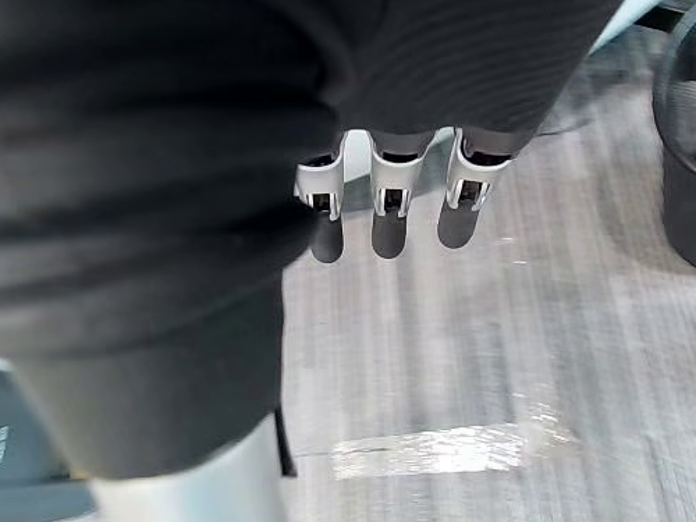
The spot at pixel (x=546, y=102) — depth in centimeters? Just the number.
=> 8.0
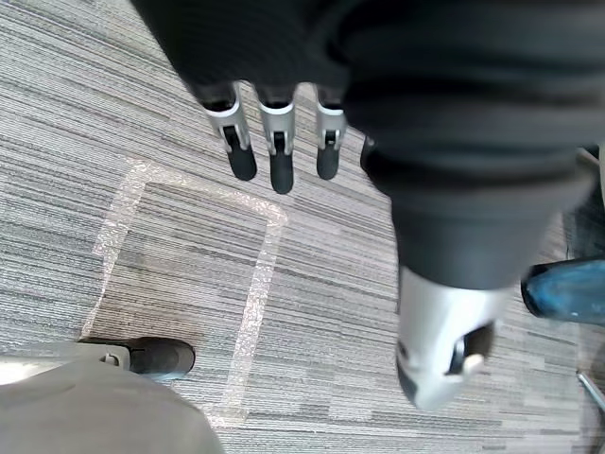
The spot at pixel (x=70, y=261) — depth in centimeters? Just the number.
=> 46.2
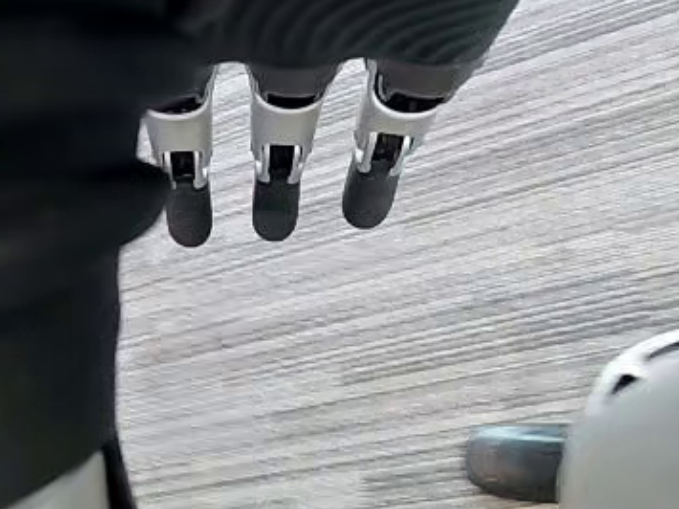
The spot at pixel (x=75, y=60) — depth in centimeters? Just the number.
=> 4.5
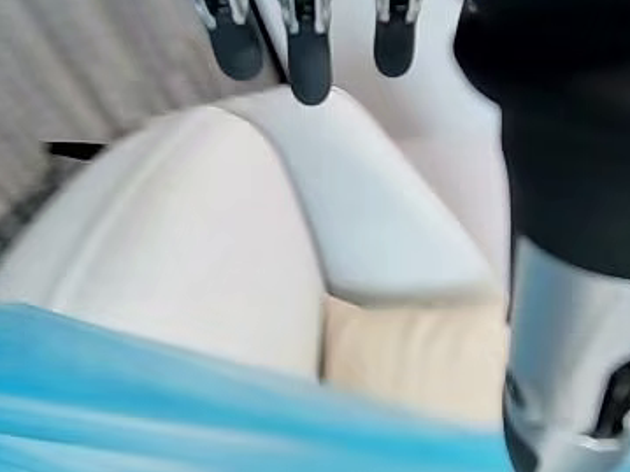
The spot at pixel (x=393, y=188) — depth in centimeters? Just the number.
=> 81.9
